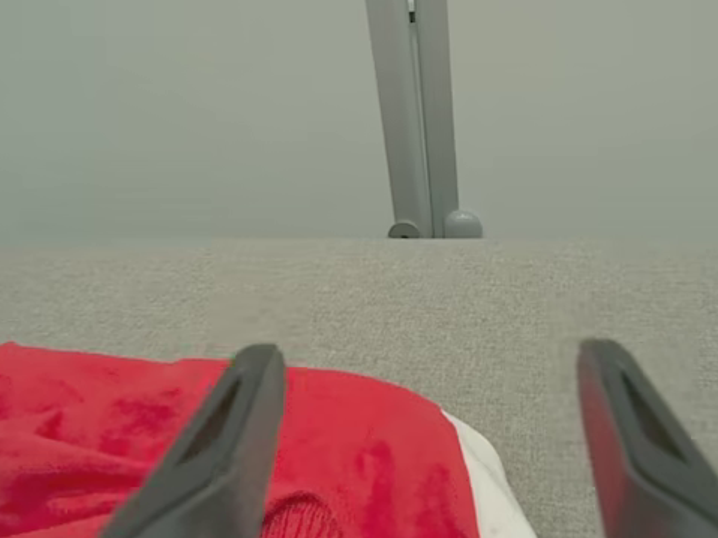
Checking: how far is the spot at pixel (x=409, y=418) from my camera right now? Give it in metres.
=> It's about 0.258 metres away.
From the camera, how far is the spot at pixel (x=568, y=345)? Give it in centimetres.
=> The depth is 33.3 centimetres.
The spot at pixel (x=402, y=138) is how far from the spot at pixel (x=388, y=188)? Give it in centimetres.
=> It's about 5.5 centimetres.
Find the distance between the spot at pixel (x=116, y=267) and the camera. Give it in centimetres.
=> It's 47.0 centimetres away.
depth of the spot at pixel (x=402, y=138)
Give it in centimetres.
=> Estimated at 74.3 centimetres.
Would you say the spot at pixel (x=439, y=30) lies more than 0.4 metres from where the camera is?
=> yes
